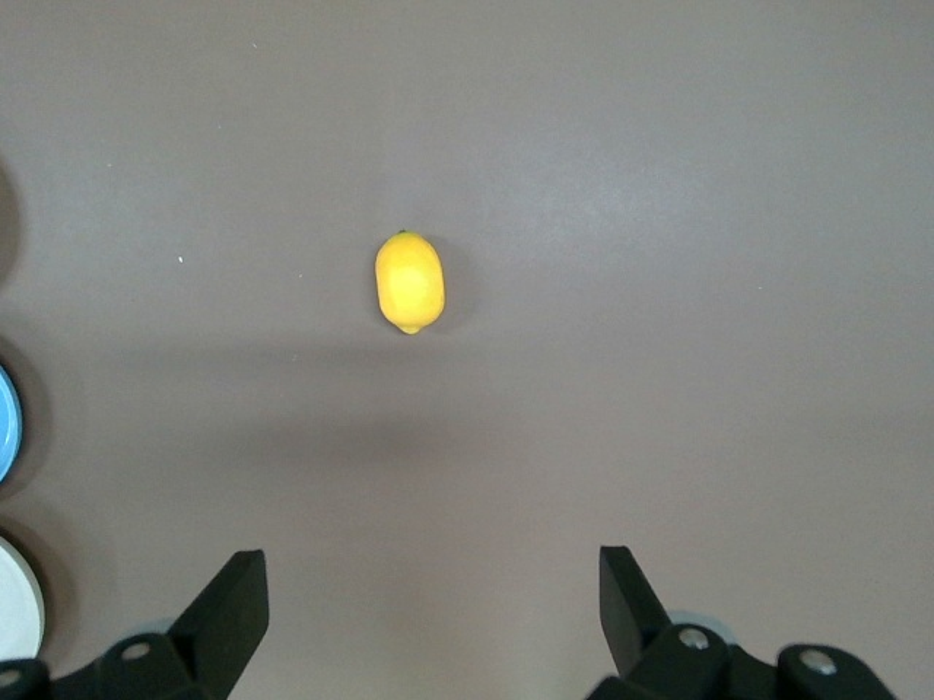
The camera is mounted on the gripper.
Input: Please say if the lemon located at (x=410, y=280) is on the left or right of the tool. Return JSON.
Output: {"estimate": "left"}
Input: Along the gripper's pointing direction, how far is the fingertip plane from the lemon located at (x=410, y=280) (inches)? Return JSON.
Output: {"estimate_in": 13.1}
